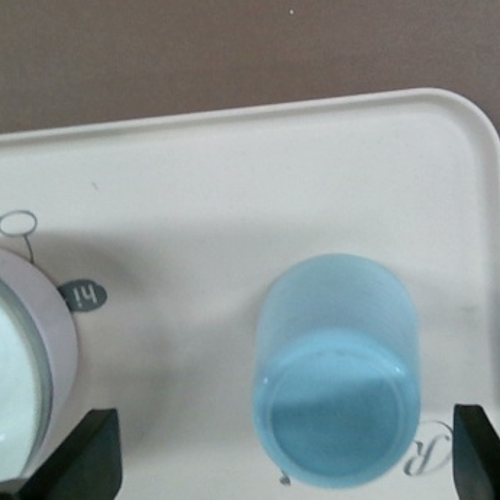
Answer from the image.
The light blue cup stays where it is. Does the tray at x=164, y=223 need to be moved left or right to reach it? Right
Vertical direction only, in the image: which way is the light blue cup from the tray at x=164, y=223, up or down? Down
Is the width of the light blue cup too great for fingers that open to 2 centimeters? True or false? True
